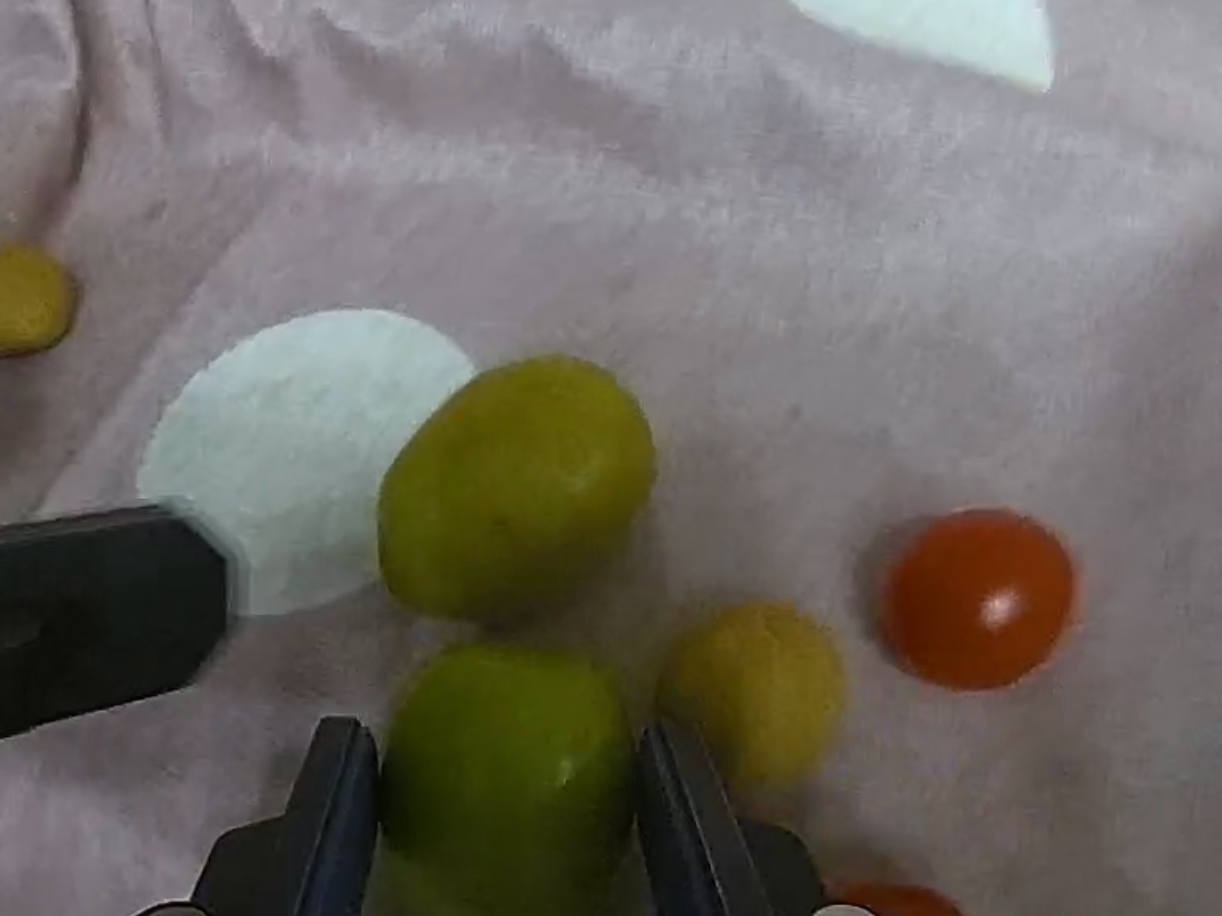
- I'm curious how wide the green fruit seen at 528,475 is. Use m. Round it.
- 0.03 m
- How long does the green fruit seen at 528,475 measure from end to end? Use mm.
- 46 mm
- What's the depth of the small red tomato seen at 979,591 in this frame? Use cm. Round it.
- 12 cm
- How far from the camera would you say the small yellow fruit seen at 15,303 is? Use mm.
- 197 mm
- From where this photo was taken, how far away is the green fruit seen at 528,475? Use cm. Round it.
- 13 cm
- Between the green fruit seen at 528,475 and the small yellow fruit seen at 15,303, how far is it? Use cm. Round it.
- 13 cm
